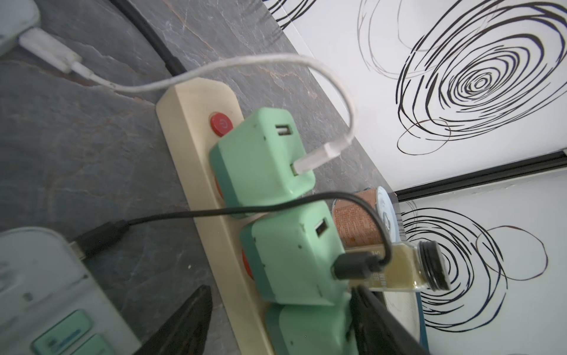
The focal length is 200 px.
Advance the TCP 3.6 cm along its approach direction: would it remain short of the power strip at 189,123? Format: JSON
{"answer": true}
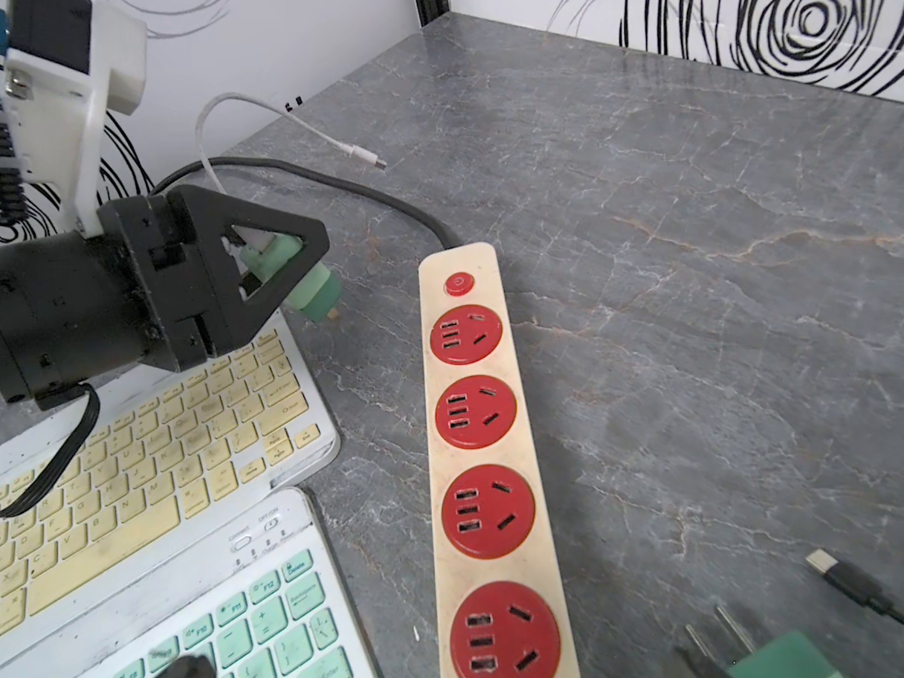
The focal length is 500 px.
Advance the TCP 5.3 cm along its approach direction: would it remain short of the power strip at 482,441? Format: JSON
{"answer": true}
